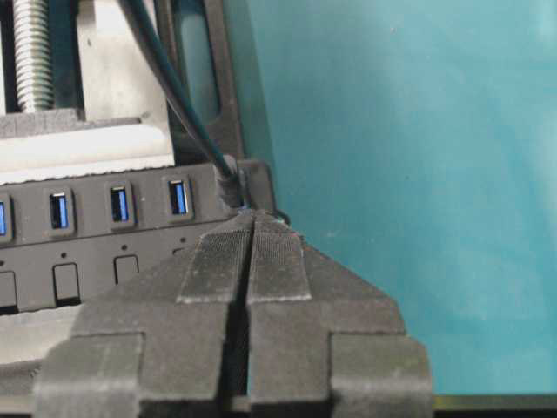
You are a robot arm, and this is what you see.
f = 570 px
Can you tell how far pixel 106,90 is from the camera? Round it. Don't use digits. Answer: twenty-four centimetres
Can you tell how far pixel 402,200 is from the camera? Round it. Don't use digits. Answer: twenty-seven centimetres
Can you tell how far the long narrow black plastic hub at 104,253 is from the camera? Round it. Don't use digits. Answer: twenty centimetres
